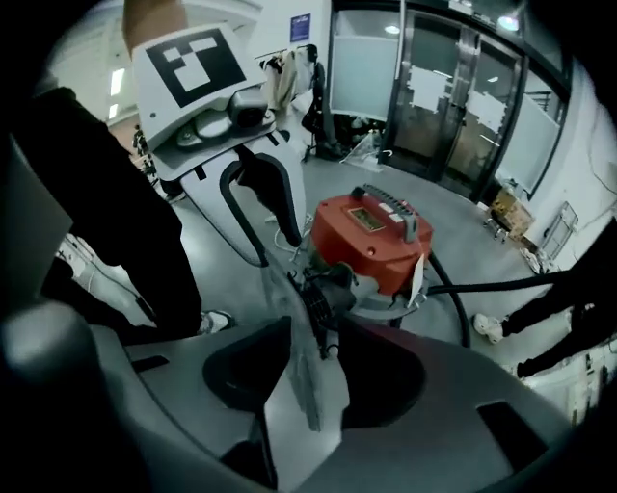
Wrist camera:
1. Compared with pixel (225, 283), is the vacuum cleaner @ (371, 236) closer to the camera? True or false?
True
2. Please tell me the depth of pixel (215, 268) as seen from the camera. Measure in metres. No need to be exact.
In camera coordinates, pixel (215, 268) has a depth of 0.73 m.
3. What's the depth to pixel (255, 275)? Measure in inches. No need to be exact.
The distance between the lens and pixel (255, 275) is 27 in.
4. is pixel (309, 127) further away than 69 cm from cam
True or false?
True
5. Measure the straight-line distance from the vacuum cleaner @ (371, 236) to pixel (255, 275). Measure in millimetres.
Measured point to point, the vacuum cleaner @ (371, 236) and pixel (255, 275) are 626 mm apart.
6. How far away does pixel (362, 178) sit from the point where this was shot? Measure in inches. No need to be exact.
Pixel (362, 178) lies at roughly 59 in from the camera.
